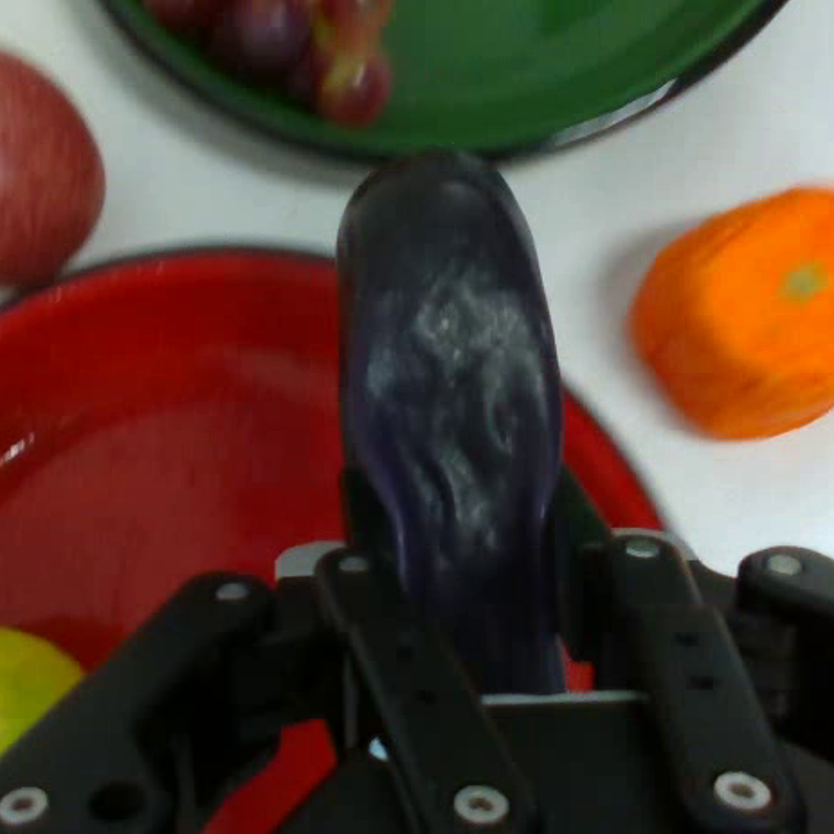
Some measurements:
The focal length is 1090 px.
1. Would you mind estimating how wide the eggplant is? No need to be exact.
Around 4cm across.
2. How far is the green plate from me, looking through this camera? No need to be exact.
About 31cm from the camera.
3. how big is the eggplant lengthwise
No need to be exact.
About 8cm.
